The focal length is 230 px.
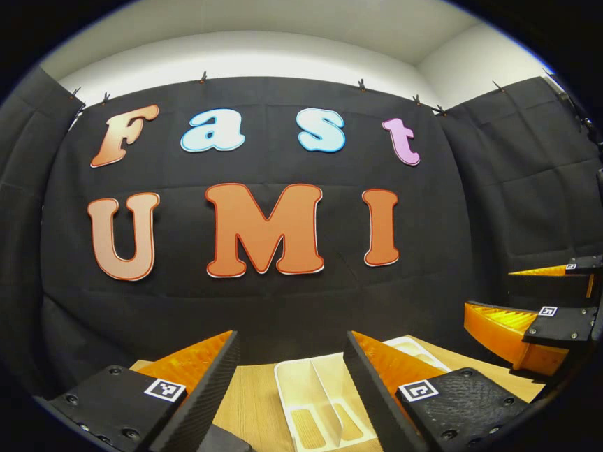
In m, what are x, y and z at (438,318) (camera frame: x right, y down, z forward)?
(0.684, 0.495, 0.859)

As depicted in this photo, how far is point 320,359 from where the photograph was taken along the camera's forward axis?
17.63 inches

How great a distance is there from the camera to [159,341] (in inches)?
22.75

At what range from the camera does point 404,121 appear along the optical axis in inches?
38.27

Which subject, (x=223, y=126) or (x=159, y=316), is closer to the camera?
(x=159, y=316)

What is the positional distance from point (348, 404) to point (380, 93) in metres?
1.511

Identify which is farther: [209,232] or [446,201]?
[446,201]

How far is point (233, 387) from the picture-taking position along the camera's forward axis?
0.492 metres

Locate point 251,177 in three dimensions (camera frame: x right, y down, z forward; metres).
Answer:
(-0.166, -0.191, 0.730)

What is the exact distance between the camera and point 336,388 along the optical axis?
1.448 ft

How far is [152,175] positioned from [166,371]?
0.790 meters

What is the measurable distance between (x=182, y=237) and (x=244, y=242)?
203 mm

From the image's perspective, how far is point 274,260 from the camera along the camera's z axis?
0.705 m

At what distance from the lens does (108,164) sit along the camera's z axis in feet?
1.980

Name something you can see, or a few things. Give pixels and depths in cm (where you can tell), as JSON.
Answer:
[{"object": "white bookshelf", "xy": [318, 403], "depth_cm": 38.2}, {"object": "wooden table", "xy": [256, 417]}]

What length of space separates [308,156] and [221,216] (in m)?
0.399

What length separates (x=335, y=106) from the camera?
0.871m
